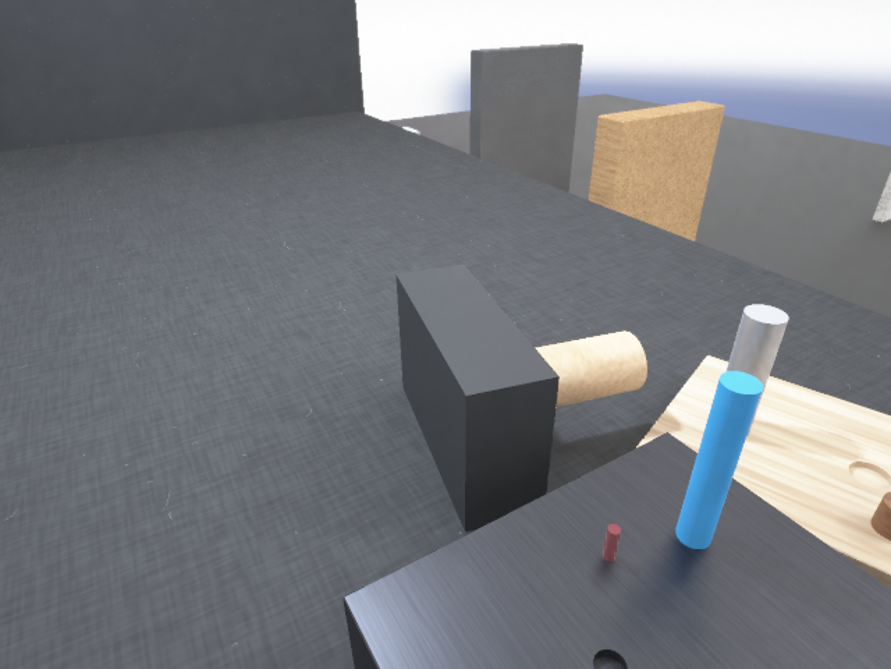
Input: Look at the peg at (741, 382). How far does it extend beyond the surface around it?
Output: 6.5 cm.
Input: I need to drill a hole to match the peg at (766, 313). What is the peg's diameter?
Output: 1.9 cm.
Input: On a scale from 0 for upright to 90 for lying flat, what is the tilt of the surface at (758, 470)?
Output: 90 degrees.
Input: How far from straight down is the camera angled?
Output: 59 degrees.
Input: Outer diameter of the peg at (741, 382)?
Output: 1.2 cm.
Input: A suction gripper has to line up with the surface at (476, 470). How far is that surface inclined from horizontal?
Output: 90 degrees.
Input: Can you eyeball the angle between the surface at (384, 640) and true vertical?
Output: 90 degrees.
